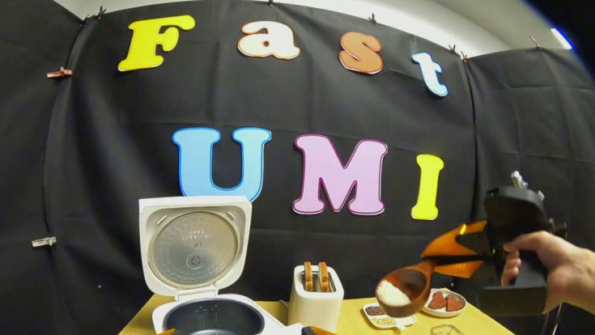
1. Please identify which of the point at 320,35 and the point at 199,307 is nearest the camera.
The point at 199,307
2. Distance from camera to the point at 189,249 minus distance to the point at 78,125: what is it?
Approx. -8.6 inches
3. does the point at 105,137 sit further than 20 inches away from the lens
Yes
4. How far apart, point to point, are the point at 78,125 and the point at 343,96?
Approx. 38.7 inches
